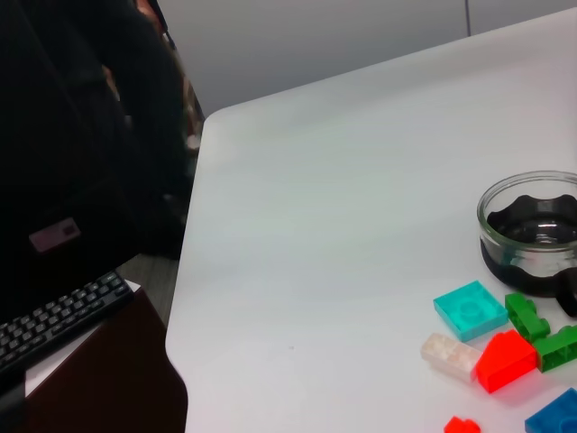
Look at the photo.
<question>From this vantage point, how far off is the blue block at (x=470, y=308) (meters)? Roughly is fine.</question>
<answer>0.33 m.</answer>
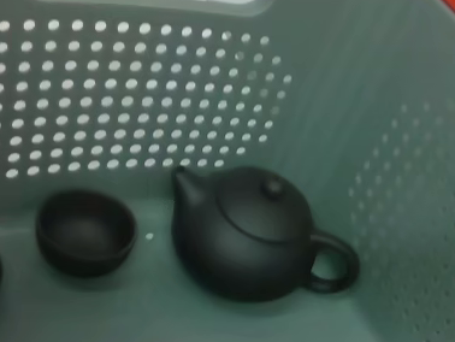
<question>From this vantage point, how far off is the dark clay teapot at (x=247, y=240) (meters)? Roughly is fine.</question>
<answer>0.38 m.</answer>
